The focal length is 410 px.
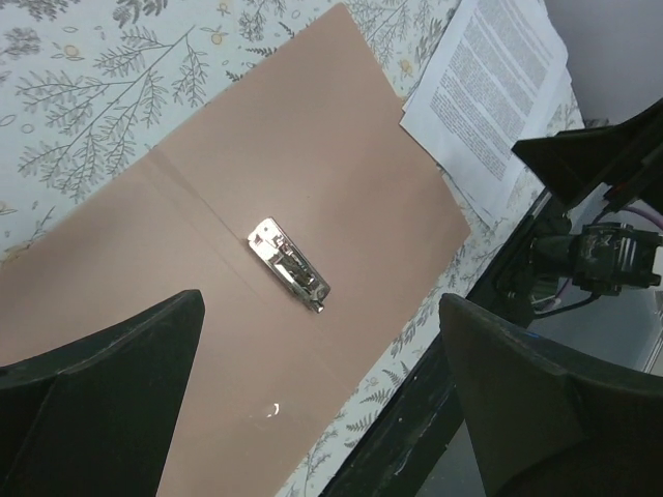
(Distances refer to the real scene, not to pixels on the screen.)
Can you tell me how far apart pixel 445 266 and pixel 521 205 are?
0.174 meters

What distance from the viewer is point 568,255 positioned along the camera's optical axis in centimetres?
53.2

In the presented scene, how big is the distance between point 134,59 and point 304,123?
14.8 centimetres

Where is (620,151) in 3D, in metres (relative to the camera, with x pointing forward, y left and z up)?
(0.301, -0.222, 0.075)

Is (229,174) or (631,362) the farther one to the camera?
(631,362)

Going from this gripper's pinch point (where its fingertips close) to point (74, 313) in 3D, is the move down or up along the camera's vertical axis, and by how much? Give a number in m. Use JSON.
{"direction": "down", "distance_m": 0.026}

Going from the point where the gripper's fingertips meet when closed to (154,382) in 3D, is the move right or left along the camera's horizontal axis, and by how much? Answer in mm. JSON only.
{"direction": "left", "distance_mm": 44}

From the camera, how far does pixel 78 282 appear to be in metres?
0.290

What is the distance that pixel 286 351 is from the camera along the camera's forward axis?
15.24 inches

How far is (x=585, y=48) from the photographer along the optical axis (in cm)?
61.7

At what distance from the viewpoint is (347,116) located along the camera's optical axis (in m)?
0.403

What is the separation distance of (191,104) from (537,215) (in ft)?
1.642

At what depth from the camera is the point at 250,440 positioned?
0.375 metres

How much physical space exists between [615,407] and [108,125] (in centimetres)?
32.8

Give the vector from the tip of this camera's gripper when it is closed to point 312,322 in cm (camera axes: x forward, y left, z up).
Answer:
(25.2, 0.9, -5.1)

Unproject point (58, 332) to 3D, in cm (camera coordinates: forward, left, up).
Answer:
(28.6, 18.8, -5.7)

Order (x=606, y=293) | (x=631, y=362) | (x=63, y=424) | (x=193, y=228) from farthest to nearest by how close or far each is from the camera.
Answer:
(x=631, y=362) > (x=606, y=293) > (x=193, y=228) > (x=63, y=424)

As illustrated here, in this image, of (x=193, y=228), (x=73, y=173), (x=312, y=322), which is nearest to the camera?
(x=73, y=173)

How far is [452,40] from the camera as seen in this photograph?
0.471 metres

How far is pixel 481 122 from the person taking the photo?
0.512 m

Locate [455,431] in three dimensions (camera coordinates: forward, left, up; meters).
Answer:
(0.534, -0.175, -0.237)

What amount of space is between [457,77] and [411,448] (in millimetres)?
452

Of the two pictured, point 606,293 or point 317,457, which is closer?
point 317,457

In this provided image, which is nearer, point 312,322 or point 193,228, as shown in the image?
point 193,228

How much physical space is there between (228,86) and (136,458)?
307 mm

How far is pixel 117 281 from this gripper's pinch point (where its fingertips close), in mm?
218

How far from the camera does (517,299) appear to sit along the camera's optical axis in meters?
0.579
